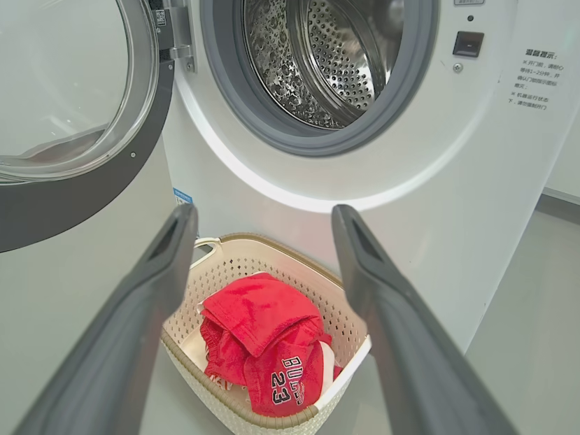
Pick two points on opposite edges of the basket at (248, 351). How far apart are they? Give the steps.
Physical size ≈ 23.8 cm
Endpoints: (212, 411), (306, 257)
Size in pixels = √((306 − 212)² + (411 − 257)²) = 180 px
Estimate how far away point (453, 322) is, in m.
0.410
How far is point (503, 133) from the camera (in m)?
0.296
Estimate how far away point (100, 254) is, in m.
0.755
